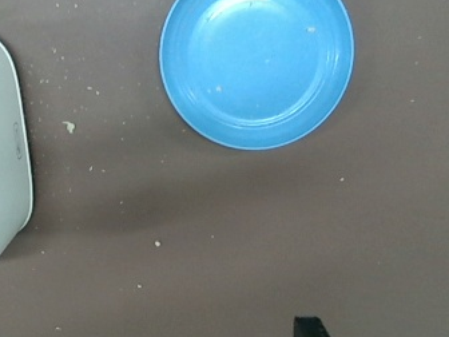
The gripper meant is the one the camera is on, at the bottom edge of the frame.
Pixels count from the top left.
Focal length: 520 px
(1) Where does the blue plate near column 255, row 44 sit laterally compared with the fingertips?
Solution: About 0.094 meters right, I think.
